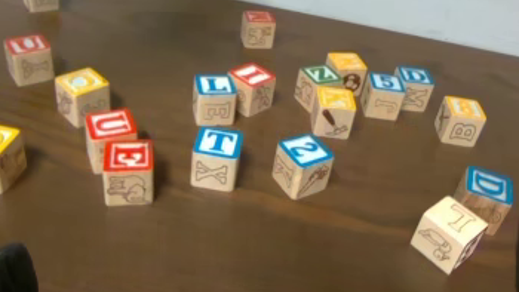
If this image had been mistakenly mirrored left-to-right, on which side of the pale block @ column 303, row 162 would the yellow block @ column 83, row 80 appear, right or left?
Answer:
Right.
If motion from the yellow block @ column 83, row 80's position to the pale block @ column 303, row 162's position continued one more equal step, would it end up to the right or left of the pale block @ column 303, row 162?
Answer:
Right.
